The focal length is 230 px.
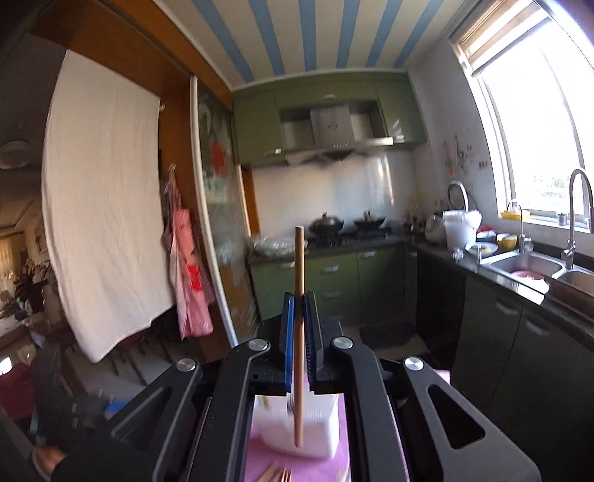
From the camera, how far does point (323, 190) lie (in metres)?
2.241

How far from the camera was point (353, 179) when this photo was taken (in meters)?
2.207

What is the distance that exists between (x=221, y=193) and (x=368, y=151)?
134.8cm

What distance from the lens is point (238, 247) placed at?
5.784ft

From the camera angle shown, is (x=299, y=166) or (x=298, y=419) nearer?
(x=298, y=419)

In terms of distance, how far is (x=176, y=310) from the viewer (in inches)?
48.52

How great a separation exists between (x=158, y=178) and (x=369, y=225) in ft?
5.571

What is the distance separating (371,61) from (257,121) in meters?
1.211

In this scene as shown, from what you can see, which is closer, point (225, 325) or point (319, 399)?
point (319, 399)

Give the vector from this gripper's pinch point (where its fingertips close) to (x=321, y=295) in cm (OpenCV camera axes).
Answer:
(21.6, 38.3, 172.9)

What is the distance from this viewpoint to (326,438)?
0.815ft

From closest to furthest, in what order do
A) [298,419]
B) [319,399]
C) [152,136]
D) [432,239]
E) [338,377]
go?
[338,377] → [298,419] → [319,399] → [152,136] → [432,239]

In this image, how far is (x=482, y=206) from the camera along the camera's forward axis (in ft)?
3.977

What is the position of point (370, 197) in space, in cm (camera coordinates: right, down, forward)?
(77.1, -47.9, 221.6)

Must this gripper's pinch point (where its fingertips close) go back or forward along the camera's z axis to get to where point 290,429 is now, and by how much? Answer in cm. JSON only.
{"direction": "forward", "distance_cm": 13.6}

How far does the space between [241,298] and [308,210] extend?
1103 mm

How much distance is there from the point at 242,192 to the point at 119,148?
122.5 centimetres

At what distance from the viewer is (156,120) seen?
3.855 ft

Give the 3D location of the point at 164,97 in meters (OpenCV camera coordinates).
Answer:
(-0.937, -1.054, 1.186)

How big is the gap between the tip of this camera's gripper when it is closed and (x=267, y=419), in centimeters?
28.1

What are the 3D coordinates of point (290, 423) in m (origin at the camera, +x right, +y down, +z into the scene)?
(-0.006, 0.264, 0.261)

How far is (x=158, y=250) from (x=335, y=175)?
5.737 ft

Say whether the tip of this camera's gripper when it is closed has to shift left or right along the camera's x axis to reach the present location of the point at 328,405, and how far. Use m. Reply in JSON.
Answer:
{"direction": "right", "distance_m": 0.047}

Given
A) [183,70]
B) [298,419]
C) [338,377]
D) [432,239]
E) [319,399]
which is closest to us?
[338,377]

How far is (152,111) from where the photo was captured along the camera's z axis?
1.125m

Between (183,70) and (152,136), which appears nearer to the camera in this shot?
(183,70)

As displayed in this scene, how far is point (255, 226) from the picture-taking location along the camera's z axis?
2244 mm
